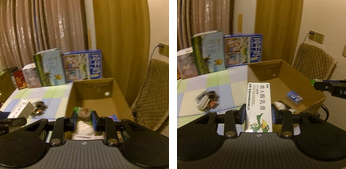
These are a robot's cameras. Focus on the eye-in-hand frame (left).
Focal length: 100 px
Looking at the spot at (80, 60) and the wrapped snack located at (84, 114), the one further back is the spot at (80, 60).
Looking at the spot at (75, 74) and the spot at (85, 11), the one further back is the spot at (85, 11).
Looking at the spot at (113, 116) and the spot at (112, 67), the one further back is the spot at (112, 67).
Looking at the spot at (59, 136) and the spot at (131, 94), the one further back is the spot at (131, 94).
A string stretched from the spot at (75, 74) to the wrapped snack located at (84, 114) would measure 61.5 centimetres.
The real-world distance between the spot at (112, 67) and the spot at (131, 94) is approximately 40.5 centimetres.
